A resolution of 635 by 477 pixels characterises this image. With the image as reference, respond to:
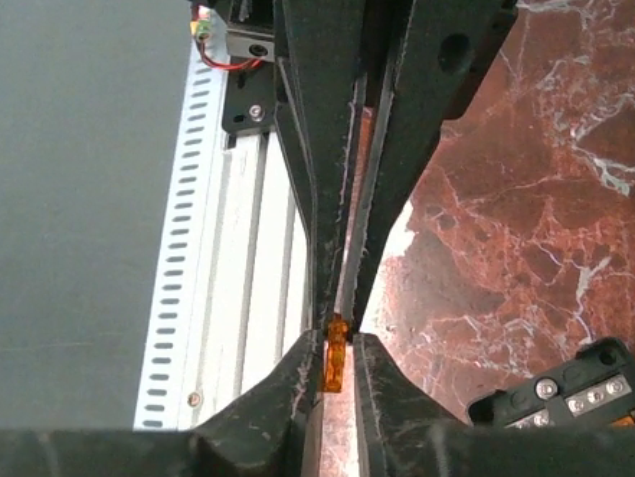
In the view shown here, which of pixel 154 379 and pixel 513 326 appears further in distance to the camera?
pixel 154 379

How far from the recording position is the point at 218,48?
478mm

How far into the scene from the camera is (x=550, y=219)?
0.327 m

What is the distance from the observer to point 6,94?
24.11 inches

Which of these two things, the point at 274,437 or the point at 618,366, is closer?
the point at 274,437

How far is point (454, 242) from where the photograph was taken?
349 mm

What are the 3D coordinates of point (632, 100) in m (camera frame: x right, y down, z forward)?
(0.187, -0.082, 0.330)

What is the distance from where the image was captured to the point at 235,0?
15.74 inches

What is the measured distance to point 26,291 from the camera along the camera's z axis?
0.499 meters

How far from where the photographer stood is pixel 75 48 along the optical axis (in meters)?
0.585

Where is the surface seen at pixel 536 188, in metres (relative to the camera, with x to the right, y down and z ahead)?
(0.132, -0.030, 0.337)

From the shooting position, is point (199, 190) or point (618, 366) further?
point (199, 190)

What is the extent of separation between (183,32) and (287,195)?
8.19 inches

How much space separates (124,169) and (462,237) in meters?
0.300

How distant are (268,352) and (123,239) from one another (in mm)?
171

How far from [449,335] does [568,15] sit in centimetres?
22.2

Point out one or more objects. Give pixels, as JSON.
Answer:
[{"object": "orange fuse", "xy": [336, 363]}]

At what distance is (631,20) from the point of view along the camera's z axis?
0.347 meters
